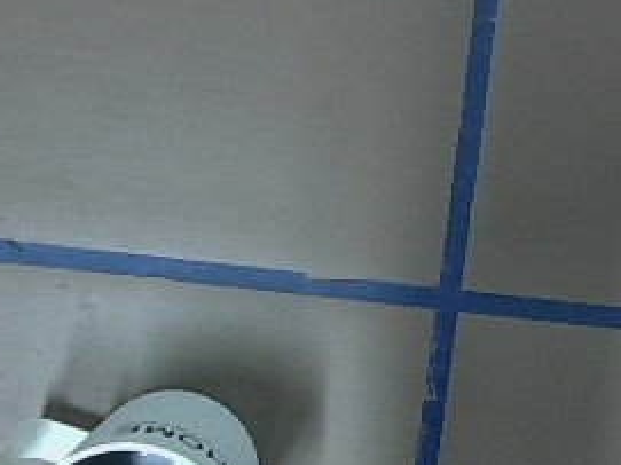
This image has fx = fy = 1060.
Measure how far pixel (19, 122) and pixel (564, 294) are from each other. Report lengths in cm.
approx. 25.0 cm
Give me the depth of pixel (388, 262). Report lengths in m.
approx. 0.470 m
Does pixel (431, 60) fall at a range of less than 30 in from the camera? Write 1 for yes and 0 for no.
1
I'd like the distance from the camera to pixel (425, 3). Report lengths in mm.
approx. 460 mm
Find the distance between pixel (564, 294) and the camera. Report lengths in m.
approx. 0.468 m
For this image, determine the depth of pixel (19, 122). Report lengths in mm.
approx. 471 mm
